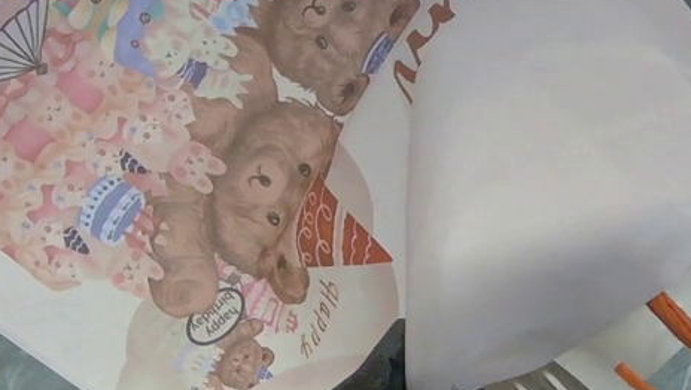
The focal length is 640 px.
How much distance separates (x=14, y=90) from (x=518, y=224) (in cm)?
26.6

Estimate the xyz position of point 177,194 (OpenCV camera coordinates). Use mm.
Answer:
(-75, 0, 313)

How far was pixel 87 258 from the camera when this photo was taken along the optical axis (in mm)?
316

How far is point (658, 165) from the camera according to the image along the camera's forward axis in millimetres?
143

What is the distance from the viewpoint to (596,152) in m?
0.144

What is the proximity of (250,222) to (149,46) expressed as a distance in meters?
0.093

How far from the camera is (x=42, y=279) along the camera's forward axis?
1.044ft

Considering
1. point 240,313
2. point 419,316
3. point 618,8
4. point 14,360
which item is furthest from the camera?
point 14,360

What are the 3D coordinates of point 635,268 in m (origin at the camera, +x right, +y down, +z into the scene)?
(0.064, 0.016, 0.134)

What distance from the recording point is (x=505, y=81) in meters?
0.153

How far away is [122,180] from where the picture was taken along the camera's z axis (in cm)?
31.6

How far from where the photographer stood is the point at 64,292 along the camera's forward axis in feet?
1.040

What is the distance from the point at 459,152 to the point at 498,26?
0.036 meters

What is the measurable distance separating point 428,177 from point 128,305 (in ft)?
0.687

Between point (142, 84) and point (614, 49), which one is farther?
point (142, 84)

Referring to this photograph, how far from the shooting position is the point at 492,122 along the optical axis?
0.488 ft

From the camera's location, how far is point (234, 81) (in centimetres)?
31.5

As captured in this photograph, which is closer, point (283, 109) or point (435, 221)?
point (435, 221)

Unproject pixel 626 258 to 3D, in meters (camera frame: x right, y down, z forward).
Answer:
(0.062, 0.014, 0.135)

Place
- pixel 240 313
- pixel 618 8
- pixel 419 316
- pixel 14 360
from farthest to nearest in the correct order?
pixel 14 360 > pixel 240 313 > pixel 618 8 > pixel 419 316

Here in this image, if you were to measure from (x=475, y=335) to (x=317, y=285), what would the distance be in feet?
0.548

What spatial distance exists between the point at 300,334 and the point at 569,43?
0.605 feet

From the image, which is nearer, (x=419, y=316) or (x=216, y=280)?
(x=419, y=316)
